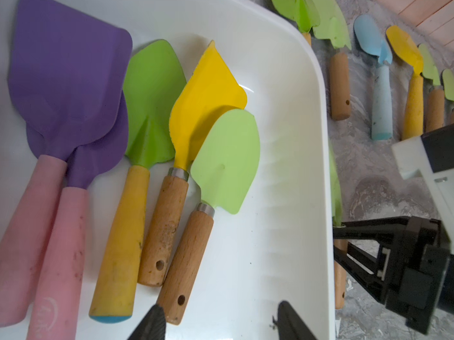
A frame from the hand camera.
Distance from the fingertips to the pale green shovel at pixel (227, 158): 0.127 m.
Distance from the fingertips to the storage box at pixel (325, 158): 0.142 m.
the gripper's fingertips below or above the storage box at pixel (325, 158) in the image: Below.
